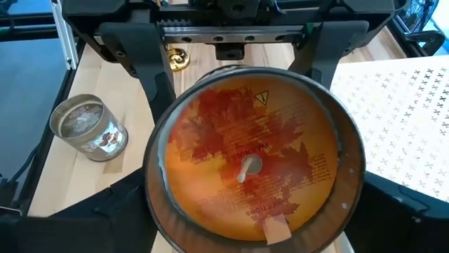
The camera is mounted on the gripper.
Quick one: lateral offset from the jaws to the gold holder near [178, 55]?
122 millimeters to the left
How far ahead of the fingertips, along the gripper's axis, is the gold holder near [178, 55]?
420 millimeters
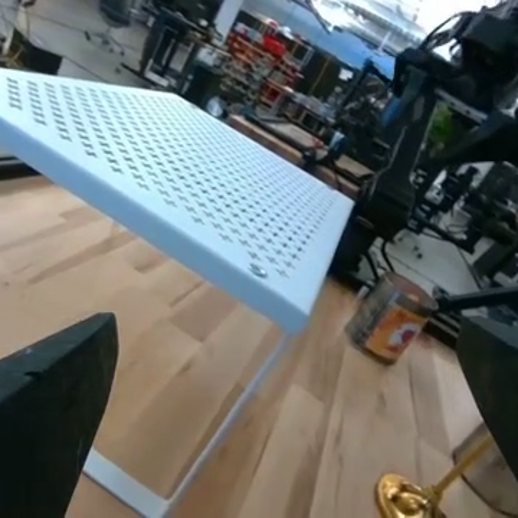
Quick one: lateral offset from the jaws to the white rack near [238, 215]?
15 millimeters to the left
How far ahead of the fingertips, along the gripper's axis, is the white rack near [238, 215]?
147 millimeters
